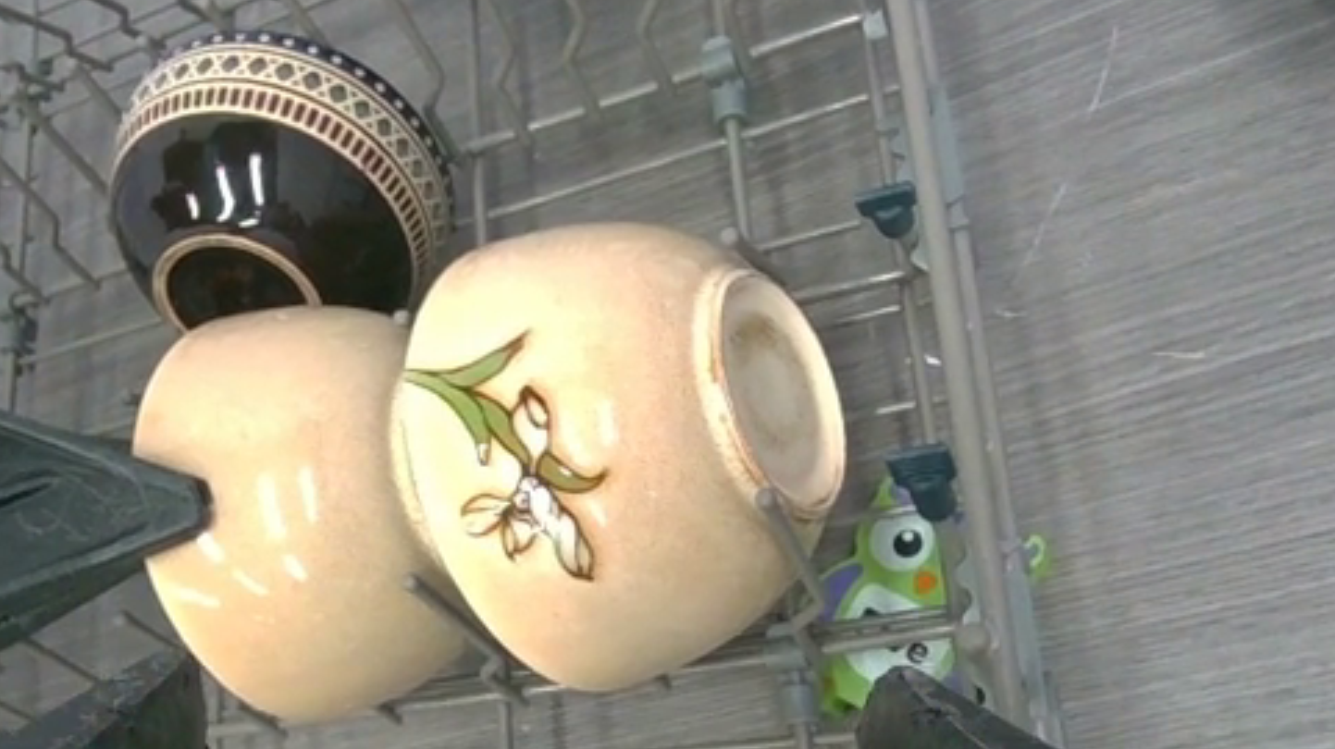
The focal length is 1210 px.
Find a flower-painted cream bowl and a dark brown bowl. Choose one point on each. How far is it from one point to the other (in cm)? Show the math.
Flower-painted cream bowl: pixel (614, 392), depth ≈ 24.9 cm
Dark brown bowl: pixel (278, 159), depth ≈ 34.6 cm
Difference in the image plane ≈ 12.2 cm
Depth difference = 34.6 - 24.9 = 9.7 cm
Straight-line distance = sqrt(difference in the image plane^2 + depth difference^2) = sqrt(12.2^2 + 9.7^2) = 15.6 cm
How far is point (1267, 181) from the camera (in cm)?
33.3
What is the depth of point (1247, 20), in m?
0.345
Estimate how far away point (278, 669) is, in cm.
29.5
